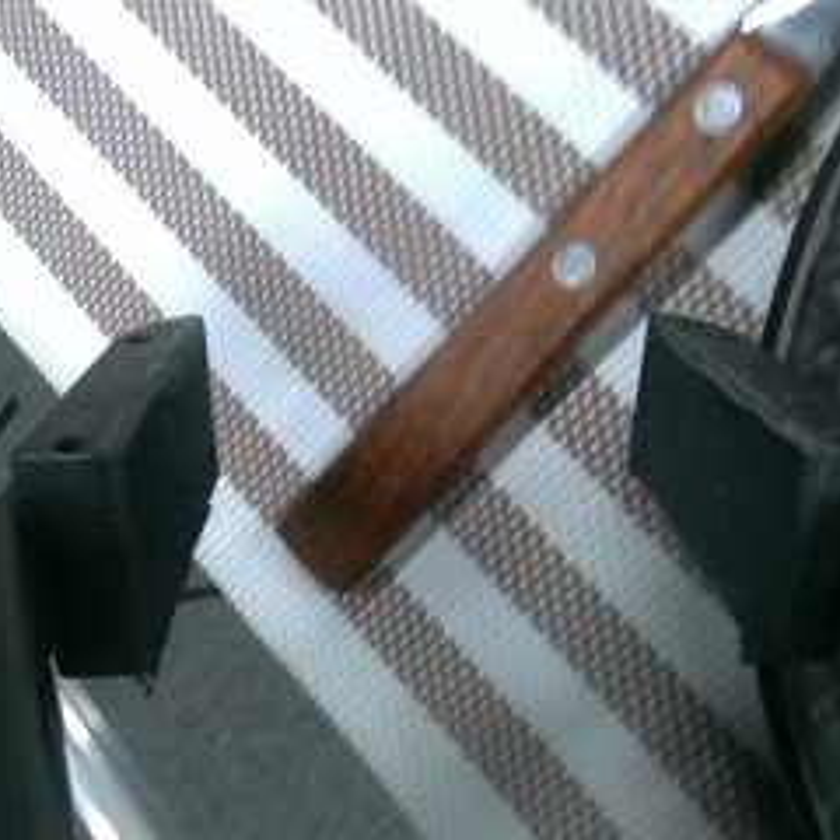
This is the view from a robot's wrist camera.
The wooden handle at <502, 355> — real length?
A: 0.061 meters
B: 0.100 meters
B
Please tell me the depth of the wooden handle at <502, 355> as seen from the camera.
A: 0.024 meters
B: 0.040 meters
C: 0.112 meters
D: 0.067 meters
C
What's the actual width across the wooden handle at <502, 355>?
0.013 meters
